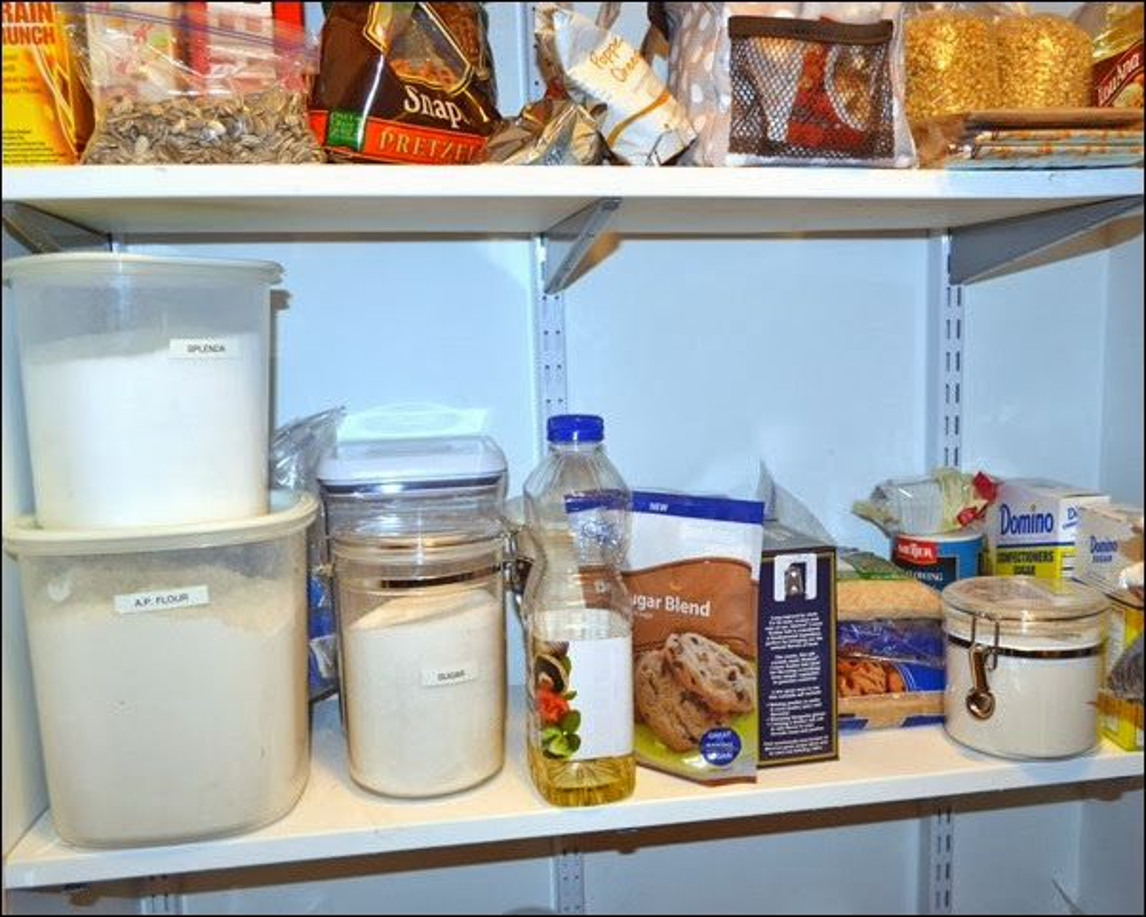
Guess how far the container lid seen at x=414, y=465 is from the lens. Approximately 43 in.
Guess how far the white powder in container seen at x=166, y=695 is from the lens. Approximately 37 in.
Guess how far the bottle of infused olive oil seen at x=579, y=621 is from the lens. Approximately 40 in.
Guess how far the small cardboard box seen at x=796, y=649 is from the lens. Approximately 42 in.
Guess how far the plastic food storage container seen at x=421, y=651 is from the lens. Approximately 39 in.
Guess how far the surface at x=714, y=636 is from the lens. Approximately 41 in.
